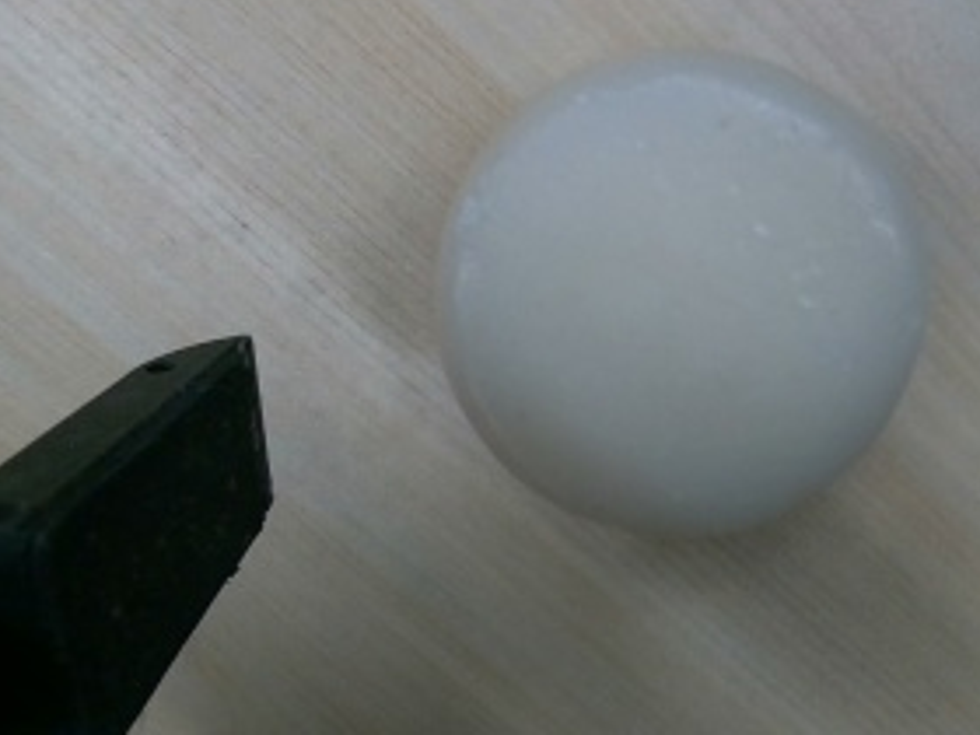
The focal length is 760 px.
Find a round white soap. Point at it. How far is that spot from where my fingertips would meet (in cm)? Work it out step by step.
Where the fingertips would meet: pixel (626, 358), depth: about 11.2 cm
Round white soap: pixel (684, 292), depth: about 9.4 cm
Forward = object depth - fingertip depth = 9.4 - 11.2 = -1.8 cm
Right of the fingertips: about 0.6 cm
Down from the fingertips: about -0.9 cm
Straight-line distance = sqrt(forward^2 + right^2 + down^2) = sqrt((-1.8)^2 + 0.6^2 + (-0.9)^2) = 2.1 cm
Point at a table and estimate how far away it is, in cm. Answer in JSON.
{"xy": [89, 106], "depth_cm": 12.8}
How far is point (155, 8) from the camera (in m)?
0.124
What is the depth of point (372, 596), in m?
0.146
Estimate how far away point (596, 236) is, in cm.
9.3
